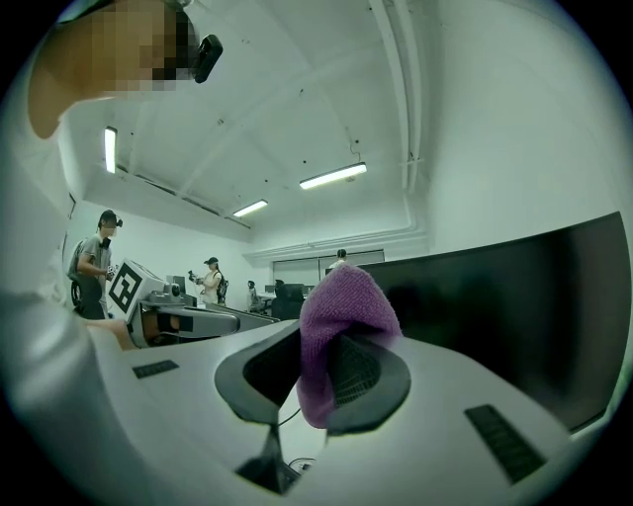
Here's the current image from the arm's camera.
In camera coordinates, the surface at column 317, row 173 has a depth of 123 in.
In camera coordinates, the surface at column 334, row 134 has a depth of 85 in.
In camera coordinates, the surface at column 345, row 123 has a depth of 75 in.
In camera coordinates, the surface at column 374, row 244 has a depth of 140 in.
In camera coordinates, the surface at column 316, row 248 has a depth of 161 in.
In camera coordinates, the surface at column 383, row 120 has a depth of 70 in.
